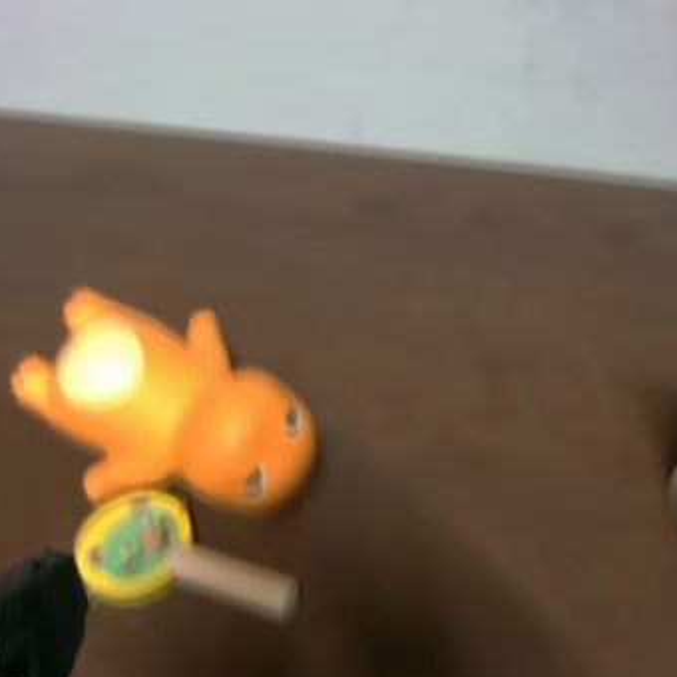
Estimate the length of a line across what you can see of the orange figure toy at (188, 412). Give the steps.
Physical size ≈ 14.1 cm
Edge pixels: (13, 381), (313, 435)
Size in the image = √((313 − 13)² + (435 − 381)²) = 305 px
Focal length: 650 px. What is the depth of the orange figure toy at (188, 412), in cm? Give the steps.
Depth = focal length × physical size ÷ size in the image = 650 × 14.1 ÷ 305 = 30.0 cm
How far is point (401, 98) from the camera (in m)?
0.566
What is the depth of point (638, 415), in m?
0.380
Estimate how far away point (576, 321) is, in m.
0.438
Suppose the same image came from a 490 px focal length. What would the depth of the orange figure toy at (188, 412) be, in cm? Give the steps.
Depth = focal length × physical size ÷ size in the image = 490 × 14.1 ÷ 305 = 22.7 cm
